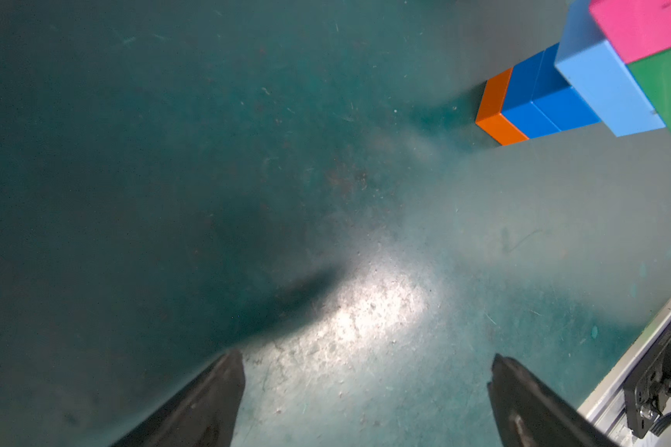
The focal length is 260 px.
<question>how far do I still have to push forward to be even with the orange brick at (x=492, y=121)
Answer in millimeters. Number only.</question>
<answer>109</answer>
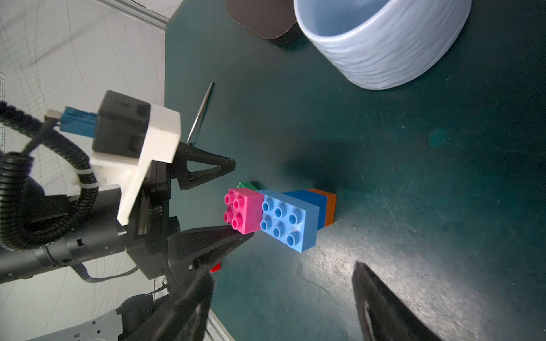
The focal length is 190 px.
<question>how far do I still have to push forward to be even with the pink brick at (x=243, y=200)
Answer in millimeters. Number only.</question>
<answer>75</answer>
